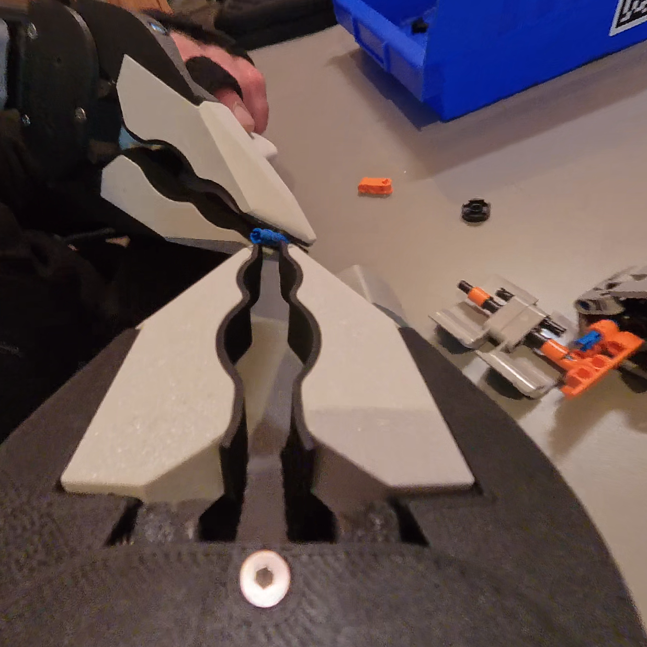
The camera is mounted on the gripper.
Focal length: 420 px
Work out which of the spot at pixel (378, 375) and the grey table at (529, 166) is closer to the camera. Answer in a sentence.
Comparing the spot at pixel (378, 375) with the grey table at (529, 166), the nearer to the camera is the spot at pixel (378, 375).

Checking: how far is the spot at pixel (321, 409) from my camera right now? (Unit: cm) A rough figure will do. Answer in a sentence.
The spot at pixel (321, 409) has a depth from the camera of 8cm.

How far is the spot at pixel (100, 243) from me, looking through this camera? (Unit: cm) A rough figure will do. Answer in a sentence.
The spot at pixel (100, 243) appears at a camera distance of 33cm.

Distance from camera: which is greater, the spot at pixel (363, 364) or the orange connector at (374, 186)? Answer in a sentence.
Comparing the orange connector at (374, 186) and the spot at pixel (363, 364), the more distant object is the orange connector at (374, 186).

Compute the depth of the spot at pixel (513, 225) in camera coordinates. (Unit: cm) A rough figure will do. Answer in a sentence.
From where the picture was taken, the spot at pixel (513, 225) is about 25cm away.

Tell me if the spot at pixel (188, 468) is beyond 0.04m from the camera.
yes

